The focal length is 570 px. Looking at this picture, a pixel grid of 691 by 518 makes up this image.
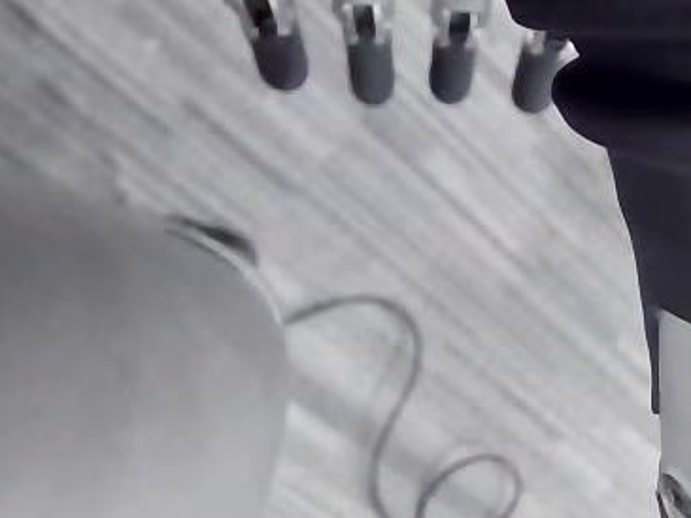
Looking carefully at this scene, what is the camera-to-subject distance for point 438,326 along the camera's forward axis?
26.30 inches

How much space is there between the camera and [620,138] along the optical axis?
6.2 centimetres

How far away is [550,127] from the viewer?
0.692 meters

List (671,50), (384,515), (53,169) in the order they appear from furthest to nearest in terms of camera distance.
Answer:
(384,515) → (53,169) → (671,50)

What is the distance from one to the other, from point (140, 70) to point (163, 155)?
0.087 meters

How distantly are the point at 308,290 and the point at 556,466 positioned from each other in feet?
1.314

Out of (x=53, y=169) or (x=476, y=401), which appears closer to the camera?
(x=53, y=169)

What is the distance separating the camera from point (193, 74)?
590 mm

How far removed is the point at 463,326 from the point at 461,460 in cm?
16.0

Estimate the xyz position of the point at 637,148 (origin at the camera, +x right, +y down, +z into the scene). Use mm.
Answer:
(34, -13, 61)

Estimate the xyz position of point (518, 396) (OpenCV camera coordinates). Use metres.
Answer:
(0.218, 0.171, 0.702)

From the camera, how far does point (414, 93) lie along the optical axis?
645 mm

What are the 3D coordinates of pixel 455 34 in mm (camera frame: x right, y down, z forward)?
(35, -70, 169)

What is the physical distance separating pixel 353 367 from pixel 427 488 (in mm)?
174

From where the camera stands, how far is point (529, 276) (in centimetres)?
69.5

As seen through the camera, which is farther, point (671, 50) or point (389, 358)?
point (389, 358)

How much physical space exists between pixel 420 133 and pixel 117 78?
0.318 meters

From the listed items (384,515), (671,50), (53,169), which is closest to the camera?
(671,50)

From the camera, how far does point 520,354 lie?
69.9cm

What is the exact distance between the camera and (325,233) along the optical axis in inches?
24.70

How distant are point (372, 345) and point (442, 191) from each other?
7.66 inches

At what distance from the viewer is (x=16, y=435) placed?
14.9 centimetres
